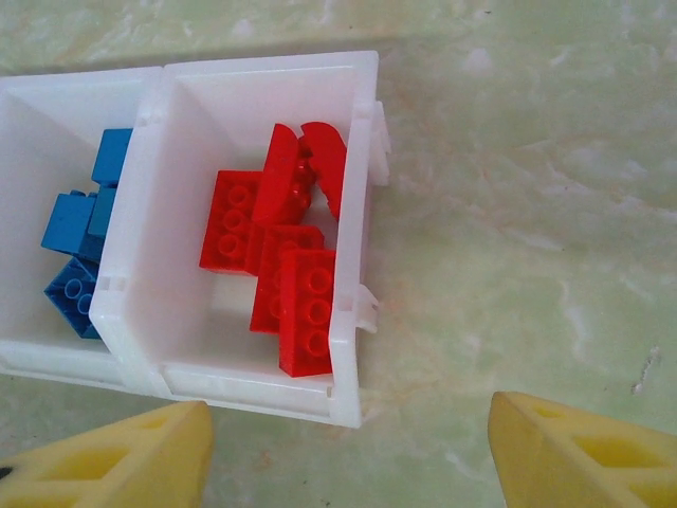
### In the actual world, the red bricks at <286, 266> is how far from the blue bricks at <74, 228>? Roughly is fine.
Somewhere around 0.16 meters.

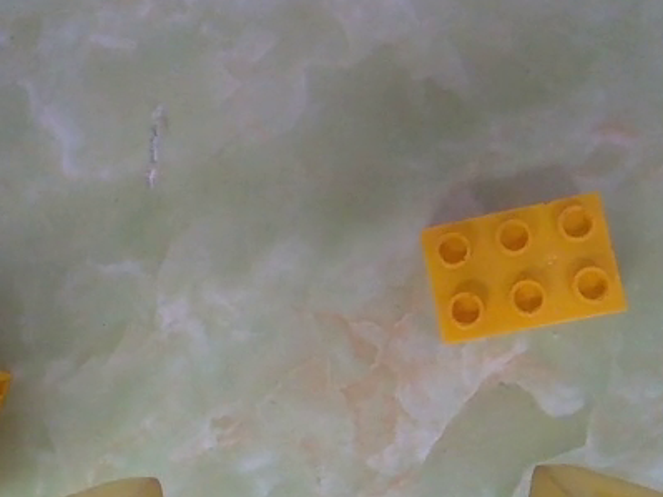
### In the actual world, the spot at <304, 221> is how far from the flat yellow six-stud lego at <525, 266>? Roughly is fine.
Somewhere around 0.07 meters.

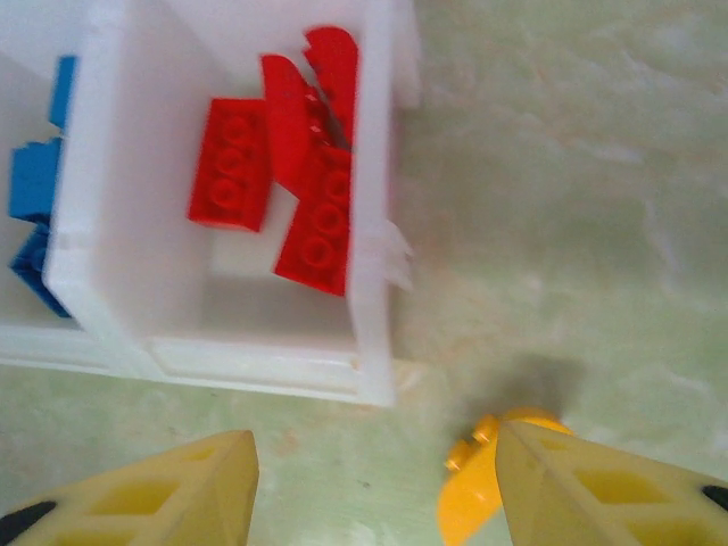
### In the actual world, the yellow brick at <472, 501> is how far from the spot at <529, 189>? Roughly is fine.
Somewhere around 0.14 meters.

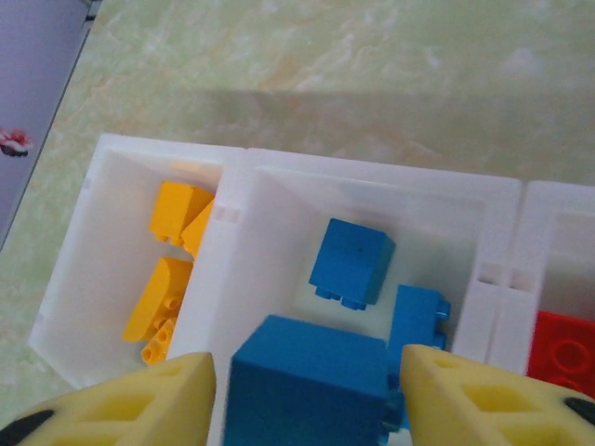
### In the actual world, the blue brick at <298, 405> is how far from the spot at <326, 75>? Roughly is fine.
Somewhere around 0.24 meters.

